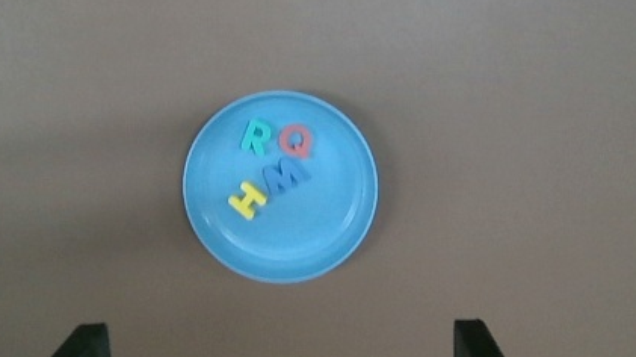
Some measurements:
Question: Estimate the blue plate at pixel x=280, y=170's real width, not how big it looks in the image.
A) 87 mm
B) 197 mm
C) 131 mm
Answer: B)

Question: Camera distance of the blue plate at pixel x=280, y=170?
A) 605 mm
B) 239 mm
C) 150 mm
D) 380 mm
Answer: A)

